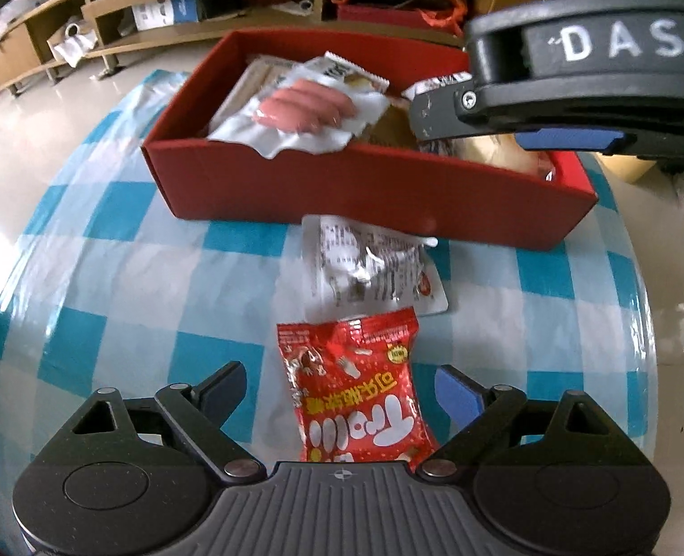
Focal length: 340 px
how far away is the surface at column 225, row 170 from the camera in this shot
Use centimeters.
17.4 cm.

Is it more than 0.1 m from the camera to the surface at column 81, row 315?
Yes.

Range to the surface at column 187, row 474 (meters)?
0.053 m.

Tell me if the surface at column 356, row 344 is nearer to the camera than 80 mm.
No.

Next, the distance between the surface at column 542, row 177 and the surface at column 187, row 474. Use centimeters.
25.0 cm.

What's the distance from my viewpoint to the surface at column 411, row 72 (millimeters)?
276 mm.

